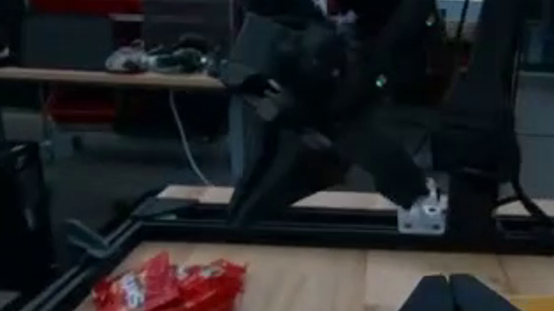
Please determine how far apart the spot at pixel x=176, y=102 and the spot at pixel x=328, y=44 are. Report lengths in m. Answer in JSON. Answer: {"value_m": 2.52}
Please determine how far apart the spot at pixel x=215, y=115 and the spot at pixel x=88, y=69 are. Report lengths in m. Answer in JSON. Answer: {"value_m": 0.60}
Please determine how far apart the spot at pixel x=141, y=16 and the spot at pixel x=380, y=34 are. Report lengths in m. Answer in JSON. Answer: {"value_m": 2.86}
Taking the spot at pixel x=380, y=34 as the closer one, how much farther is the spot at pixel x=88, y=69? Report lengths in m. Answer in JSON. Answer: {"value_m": 2.14}
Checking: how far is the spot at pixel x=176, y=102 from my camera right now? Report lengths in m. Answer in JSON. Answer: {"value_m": 2.83}
